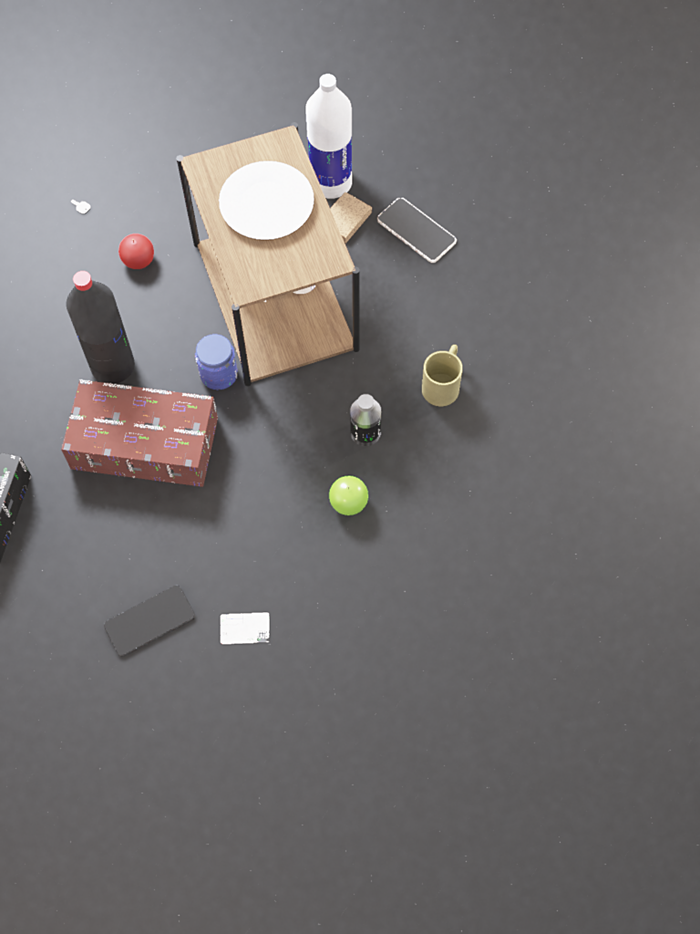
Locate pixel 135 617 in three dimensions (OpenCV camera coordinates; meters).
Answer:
(-0.387, 0.272, 2.352)

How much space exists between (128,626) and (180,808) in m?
0.34

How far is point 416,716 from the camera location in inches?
89.84

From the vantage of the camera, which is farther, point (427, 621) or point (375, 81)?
point (375, 81)

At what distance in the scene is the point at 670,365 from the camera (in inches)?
101.13

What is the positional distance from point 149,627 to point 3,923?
54.5cm

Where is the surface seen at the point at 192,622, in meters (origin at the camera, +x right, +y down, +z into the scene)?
(-0.284, 0.281, 2.356)

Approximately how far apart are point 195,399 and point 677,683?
1.02m

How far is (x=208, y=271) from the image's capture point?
8.714 ft

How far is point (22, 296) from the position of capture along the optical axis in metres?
2.65

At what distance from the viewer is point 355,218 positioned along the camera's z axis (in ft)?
8.84

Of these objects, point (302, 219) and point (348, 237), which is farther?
point (348, 237)

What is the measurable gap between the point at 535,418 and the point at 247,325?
0.60 m

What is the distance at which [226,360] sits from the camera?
8.101 ft

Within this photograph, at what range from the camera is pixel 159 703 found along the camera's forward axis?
229.5 cm

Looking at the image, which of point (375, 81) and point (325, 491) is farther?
point (375, 81)

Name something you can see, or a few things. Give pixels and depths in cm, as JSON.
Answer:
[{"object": "plate", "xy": [266, 200], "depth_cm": 239.0}, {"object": "box", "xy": [349, 214], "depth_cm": 269.8}]

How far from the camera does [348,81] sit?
2869mm
